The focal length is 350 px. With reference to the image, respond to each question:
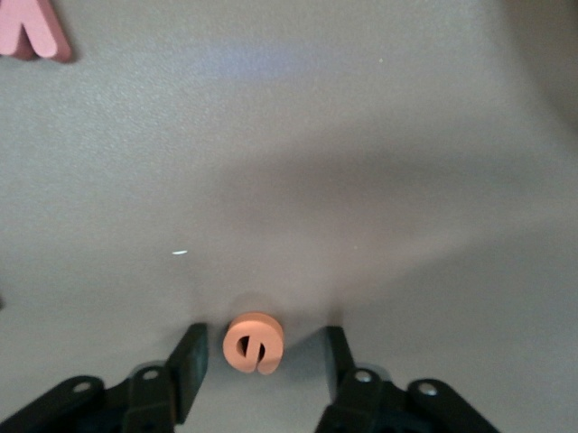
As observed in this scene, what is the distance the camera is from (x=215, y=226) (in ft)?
0.467

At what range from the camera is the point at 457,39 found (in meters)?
0.126

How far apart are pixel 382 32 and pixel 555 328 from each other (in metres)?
0.144

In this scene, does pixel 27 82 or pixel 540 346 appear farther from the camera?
pixel 540 346

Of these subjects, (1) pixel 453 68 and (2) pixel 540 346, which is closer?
(1) pixel 453 68

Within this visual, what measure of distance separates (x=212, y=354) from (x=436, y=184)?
0.394 ft

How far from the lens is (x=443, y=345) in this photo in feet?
0.502

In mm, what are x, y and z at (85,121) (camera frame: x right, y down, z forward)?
(-79, -37, 134)

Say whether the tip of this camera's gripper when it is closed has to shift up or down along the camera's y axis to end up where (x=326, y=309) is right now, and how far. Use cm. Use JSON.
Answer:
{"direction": "up", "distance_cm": 2.0}

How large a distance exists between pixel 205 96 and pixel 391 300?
0.112 meters

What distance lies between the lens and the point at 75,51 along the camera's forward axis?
128 mm

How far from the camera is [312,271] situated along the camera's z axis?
146 mm

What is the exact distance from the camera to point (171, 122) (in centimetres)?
13.3

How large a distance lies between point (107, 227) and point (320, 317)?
9.6cm

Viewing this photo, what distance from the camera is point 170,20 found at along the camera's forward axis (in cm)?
12.6

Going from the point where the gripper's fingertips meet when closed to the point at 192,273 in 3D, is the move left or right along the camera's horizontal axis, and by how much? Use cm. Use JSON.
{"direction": "left", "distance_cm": 3.1}

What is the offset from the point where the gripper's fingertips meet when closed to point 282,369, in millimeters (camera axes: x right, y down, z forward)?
(7, 9, -7)

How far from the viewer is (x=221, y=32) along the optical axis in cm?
12.6

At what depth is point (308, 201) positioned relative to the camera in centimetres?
14.0

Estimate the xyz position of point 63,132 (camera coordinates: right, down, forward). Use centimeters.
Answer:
(-8.9, -3.3, 13.5)

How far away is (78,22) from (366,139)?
0.114 meters

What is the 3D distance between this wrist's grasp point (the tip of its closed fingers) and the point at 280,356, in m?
0.018

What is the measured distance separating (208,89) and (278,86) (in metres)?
0.026

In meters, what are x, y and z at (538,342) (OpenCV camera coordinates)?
(0.109, 0.055, 0.152)

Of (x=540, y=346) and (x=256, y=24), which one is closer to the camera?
(x=256, y=24)
